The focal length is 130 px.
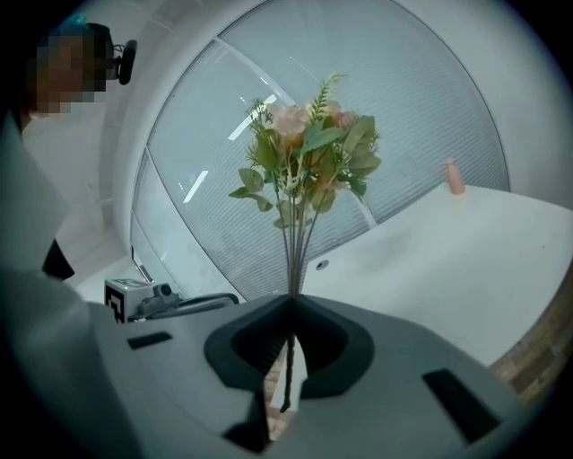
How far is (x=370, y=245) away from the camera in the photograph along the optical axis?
0.485 meters

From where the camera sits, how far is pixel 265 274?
2.906 feet

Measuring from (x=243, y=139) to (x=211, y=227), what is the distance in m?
0.605

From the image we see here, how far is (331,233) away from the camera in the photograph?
0.675 m

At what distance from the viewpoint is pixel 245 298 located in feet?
3.426

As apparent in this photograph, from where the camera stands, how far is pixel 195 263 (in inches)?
42.66

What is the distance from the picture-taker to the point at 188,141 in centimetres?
70.1

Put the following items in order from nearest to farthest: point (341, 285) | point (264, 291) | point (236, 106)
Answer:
point (341, 285), point (236, 106), point (264, 291)

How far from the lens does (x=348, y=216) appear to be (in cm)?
62.3

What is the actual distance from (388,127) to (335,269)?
664mm

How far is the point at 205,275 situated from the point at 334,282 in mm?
1126

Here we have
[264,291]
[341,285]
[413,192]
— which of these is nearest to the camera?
[341,285]

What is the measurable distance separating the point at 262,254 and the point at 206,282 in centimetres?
75.3

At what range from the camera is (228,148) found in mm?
659

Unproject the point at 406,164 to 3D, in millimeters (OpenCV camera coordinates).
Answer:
(539, -290, 452)

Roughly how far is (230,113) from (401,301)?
104.3 centimetres

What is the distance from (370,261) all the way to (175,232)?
56.49 inches

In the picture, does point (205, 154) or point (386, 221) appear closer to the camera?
point (386, 221)

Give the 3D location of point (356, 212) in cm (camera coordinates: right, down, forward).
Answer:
(33.5, -8.1, 60.5)

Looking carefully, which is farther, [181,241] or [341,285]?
[181,241]

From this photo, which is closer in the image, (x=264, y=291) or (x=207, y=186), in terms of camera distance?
(x=207, y=186)

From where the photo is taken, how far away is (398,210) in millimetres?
532

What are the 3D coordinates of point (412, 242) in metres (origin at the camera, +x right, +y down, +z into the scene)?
(0.400, 0.044, 0.335)
